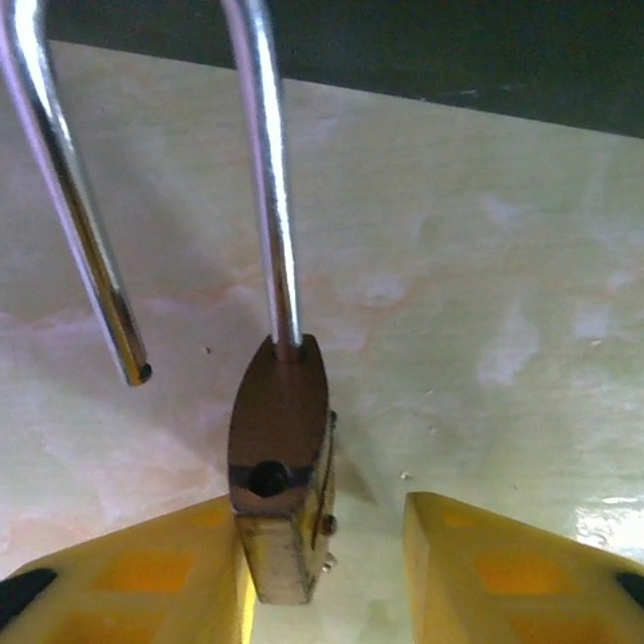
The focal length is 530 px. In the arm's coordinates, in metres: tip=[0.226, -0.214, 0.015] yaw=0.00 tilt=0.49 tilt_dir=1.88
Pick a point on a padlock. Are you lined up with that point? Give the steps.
Padlock: pixel (282, 470)
Going straight down, the gripper lands at: (330, 486)
Gap right in the picture ≈ -0.004 m
Gap up in the picture ≈ 0.010 m
Picture right, in the arm's axes = (cos(yaw), sin(yaw)) = (cos(0.00), sin(0.00)) = (1.000, 0.000)
Picture up, in the arm's axes = (-sin(yaw), cos(yaw)) = (0.000, 1.000)
Move = gap right × picture right + gap up × picture up = -0.004 × (1.000, 0.000) + 0.010 × (0.000, 1.000) = (-0.004, 0.010) m
New position = tip + move = (0.226, -0.214) + (-0.004, 0.010) = (0.222, -0.204) m
Distance to move = √((-0.004)² + 0.010²) = 0.011 m
Lined up (within 0.02 m)? 0.011 < 0.02, so yes
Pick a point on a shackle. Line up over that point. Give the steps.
Shackle: pixel (263, 175)
Going straight down, the gripper lands at: (330, 486)
Gap right in the picture ≈ -0.005 m
Gap up in the picture ≈ 0.050 m
Picture right, in the arm's axes = (cos(yaw), sin(yaw)) = (cos(0.00), sin(0.00)) = (1.000, 0.000)
Picture up, in the arm's axes = (-sin(yaw), cos(yaw)) = (0.000, 1.000)
Move = gap right × picture right + gap up × picture up = -0.005 × (1.000, 0.000) + 0.050 × (0.000, 1.000) = (-0.005, 0.050) m
New position = tip + move = (0.226, -0.214) + (-0.005, 0.050) = (0.221, -0.164) m
Distance to move = √((-0.005)² + 0.050²) = 0.050 m
Lined up before the move (within 0.02 m)? 0.050 ≥ 0.02, so no
